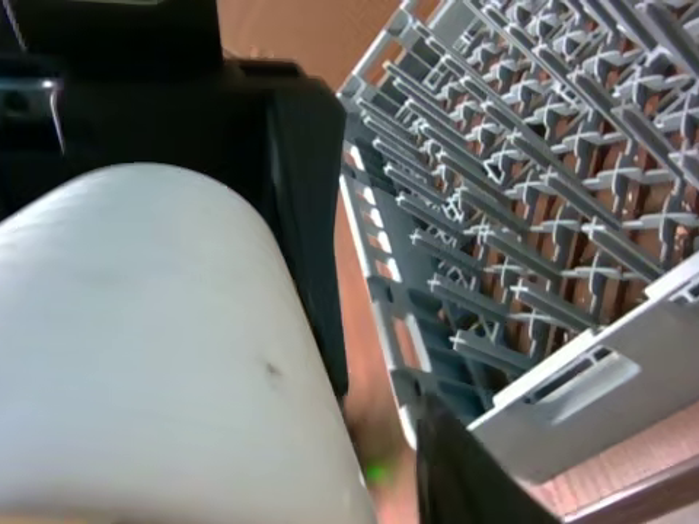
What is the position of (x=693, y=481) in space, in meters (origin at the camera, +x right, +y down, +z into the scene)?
(0.185, 0.118, 0.256)

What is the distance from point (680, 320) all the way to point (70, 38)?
26.0cm

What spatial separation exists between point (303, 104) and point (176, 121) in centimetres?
3.3

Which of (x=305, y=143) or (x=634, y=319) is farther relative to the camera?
(x=634, y=319)

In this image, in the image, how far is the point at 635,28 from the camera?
0.357m

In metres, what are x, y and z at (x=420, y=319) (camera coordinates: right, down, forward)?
(0.059, 0.048, 0.398)

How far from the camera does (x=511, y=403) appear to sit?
0.827 feet

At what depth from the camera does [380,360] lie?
1.668 feet

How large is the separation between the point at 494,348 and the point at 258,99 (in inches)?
10.23

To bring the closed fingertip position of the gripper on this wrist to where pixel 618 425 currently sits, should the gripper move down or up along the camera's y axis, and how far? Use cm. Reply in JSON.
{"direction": "down", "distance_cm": 6.2}

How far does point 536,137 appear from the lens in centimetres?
40.9

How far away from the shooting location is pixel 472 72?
1.734 feet

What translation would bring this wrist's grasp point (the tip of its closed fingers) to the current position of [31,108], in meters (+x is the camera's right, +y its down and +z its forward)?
(-0.079, -0.074, 0.022)

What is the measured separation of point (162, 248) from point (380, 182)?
49.3 cm

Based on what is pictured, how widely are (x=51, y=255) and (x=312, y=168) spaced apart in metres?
0.060

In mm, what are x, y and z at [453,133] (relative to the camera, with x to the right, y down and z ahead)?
(110, -136, 500)

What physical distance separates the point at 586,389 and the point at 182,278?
25.4cm

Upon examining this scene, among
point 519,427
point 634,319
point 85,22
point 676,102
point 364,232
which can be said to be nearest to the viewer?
point 85,22

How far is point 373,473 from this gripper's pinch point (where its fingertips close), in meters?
0.399

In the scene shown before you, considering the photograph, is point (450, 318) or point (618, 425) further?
point (450, 318)

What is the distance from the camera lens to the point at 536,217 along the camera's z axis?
396 millimetres

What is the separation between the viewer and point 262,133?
126 millimetres

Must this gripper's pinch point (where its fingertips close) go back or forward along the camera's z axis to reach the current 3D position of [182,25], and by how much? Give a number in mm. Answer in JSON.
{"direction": "forward", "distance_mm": 24}

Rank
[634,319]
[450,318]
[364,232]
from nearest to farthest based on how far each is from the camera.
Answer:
[634,319] → [450,318] → [364,232]

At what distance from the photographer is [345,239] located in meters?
0.635

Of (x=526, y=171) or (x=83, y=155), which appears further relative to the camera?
(x=526, y=171)

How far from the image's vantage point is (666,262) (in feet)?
0.960
